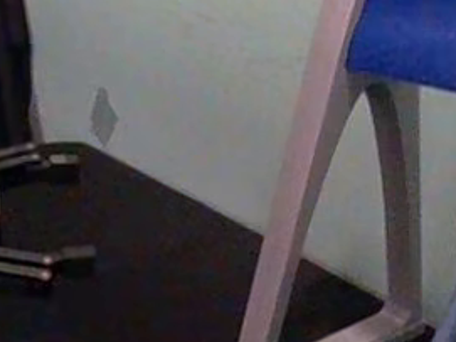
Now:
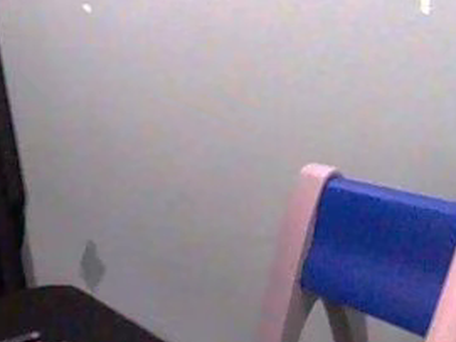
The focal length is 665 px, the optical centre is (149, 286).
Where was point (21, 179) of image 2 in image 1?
[25, 24]
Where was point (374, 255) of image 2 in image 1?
[445, 8]
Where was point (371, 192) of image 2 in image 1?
out of view
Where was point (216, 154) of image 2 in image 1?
out of view
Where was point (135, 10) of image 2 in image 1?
out of view
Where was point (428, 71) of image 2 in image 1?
out of view
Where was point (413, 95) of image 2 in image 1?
out of view
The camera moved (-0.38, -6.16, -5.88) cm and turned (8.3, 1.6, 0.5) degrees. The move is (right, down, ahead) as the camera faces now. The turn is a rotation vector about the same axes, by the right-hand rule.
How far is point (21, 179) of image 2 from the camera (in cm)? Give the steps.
Match in image 1: (25, 24)
Lens distortion: small
Without the rotation = (25, 24) rotated by (-8.3, -1.6, -0.5) degrees = (10, 130)
Shift in y = 130 − 179 = -49 px
Pixels from centre = 130 − 286 = -156 px
Depth = (focal length × move down − pixels from centre × move ahead) / shift = (665 × (-6.16) − (-156) × (-5.88)) / (-49) = (-4096.4 − 917.28) / (-49) = -5013.68 / (-49) = 102.3 cm
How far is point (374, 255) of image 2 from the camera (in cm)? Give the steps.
Match in image 1: (445, 8)
Lens distortion: small
Without the rotation = (445, 8) rotated by (-8.3, -1.6, -0.5) degrees = (408, 116)
Shift in y = 116 − 255 = -139 px
Pixels from centre = 116 − 286 = -170 px
Depth = (focal length × move down − pixels from centre × move ahead) / shift = (665 × (-6.16) − (-170) × (-5.88)) / (-139) = (-4096.4 − 999.6) / (-139) = -5096 / (-139) = 36.7 cm
